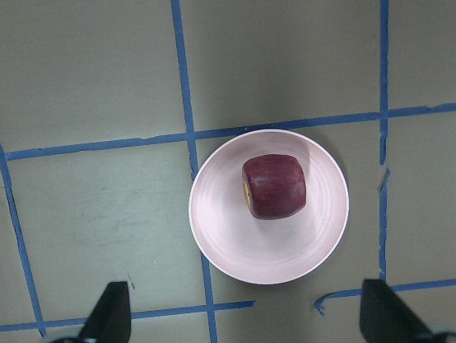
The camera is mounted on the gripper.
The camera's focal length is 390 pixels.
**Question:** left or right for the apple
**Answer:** Looks like right.

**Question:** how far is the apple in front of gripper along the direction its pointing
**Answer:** Close to 0.264 m.

